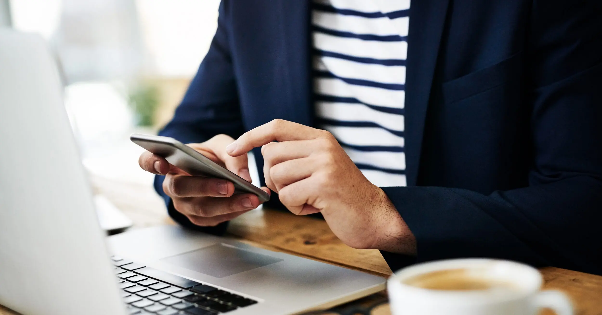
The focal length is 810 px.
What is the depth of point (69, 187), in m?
0.586
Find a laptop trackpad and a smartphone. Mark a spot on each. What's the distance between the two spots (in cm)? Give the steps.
Laptop trackpad: pixel (220, 260), depth ~ 80.6 cm
Smartphone: pixel (194, 162), depth ~ 74.5 cm
Gap across the image ~ 9.9 cm
Depth gap = 80.6 - 74.5 = 6.1 cm
Distance = sqrt(gap across the image**2 + depth gap**2) = sqrt(9.9**2 + 6.1**2) = 11.6 cm
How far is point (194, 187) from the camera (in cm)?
85.8
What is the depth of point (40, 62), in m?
0.581
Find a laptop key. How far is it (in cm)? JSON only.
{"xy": [166, 278], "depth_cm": 74.7}
